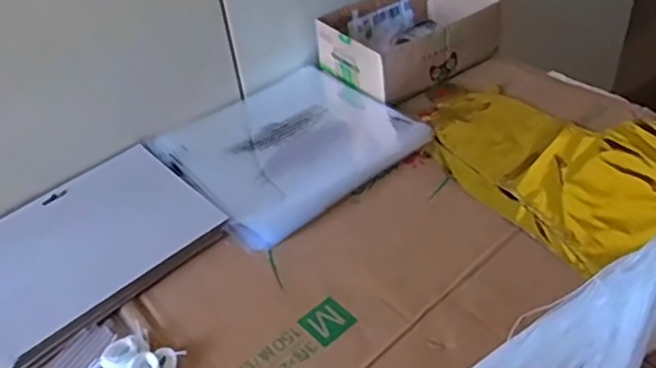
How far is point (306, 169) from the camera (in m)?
0.629
